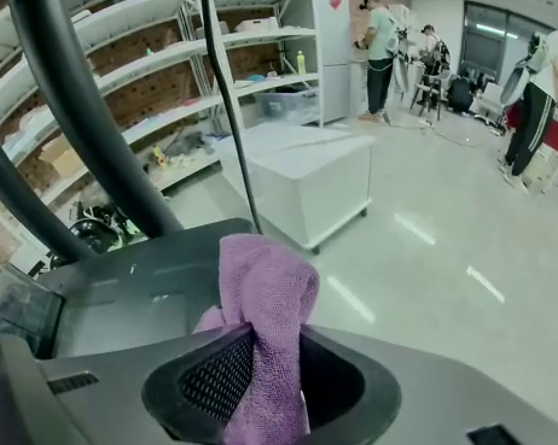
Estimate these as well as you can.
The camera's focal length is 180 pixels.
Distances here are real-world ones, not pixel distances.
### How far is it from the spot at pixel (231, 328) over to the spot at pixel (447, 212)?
139.1 centimeters

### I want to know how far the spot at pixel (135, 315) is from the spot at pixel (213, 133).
211.4 centimeters

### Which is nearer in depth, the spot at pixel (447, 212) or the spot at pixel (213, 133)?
the spot at pixel (447, 212)

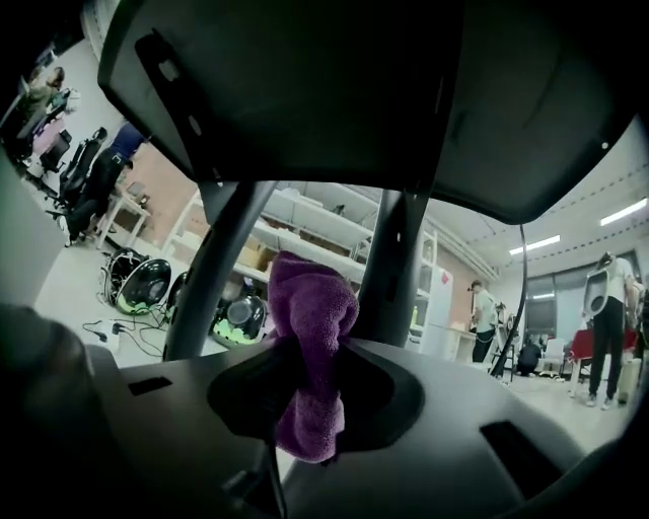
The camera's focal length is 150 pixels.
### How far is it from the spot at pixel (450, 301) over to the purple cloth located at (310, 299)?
276.7 centimeters

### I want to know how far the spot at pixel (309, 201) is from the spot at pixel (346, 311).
163.4 centimeters

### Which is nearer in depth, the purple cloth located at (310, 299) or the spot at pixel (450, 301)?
the purple cloth located at (310, 299)

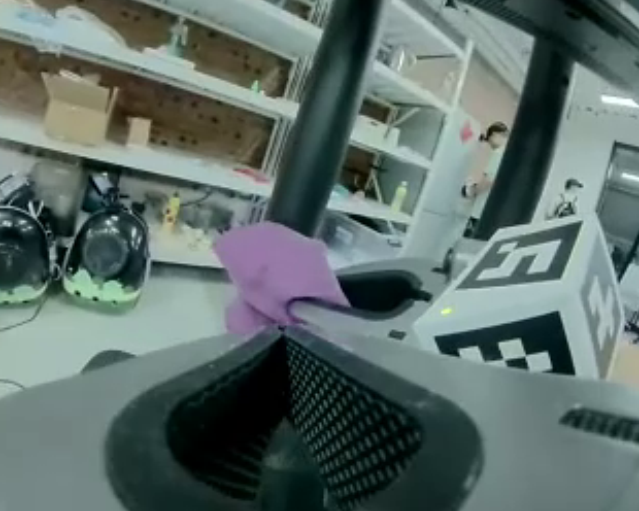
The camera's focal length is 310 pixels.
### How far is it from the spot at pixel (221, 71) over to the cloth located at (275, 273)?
198.4 centimeters

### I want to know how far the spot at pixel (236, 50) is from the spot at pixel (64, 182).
134.7 centimeters

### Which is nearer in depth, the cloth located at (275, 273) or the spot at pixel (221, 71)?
the cloth located at (275, 273)

